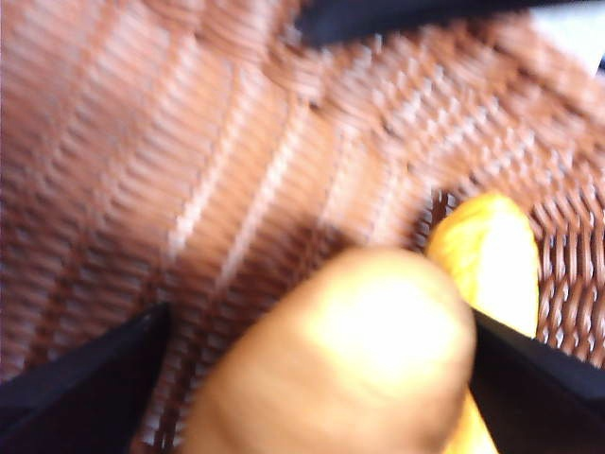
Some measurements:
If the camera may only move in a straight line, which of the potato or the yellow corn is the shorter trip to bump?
the potato
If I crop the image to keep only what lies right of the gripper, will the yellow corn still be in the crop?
yes
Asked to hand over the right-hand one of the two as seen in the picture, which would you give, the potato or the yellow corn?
the yellow corn
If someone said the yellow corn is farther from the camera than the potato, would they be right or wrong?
right
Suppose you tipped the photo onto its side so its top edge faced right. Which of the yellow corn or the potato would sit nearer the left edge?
the potato
